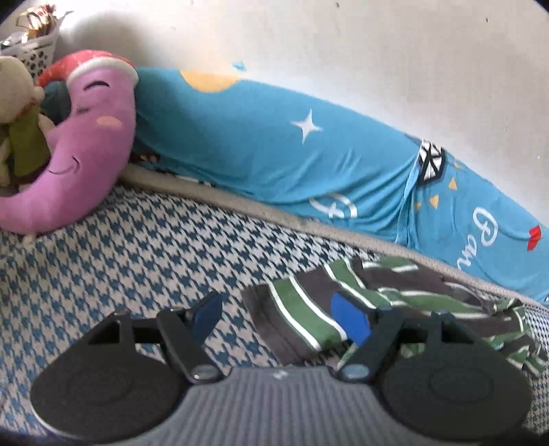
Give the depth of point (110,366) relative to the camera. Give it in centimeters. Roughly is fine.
Roughly 5 centimeters.
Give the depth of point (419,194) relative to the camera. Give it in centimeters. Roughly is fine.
Roughly 35 centimeters.
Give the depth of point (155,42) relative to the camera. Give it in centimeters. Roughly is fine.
Roughly 35 centimeters.
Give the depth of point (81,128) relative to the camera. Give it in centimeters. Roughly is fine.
Roughly 23 centimeters.
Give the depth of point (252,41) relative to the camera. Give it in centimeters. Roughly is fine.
Roughly 34 centimeters.
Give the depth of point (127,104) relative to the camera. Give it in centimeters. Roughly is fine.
Roughly 28 centimeters.
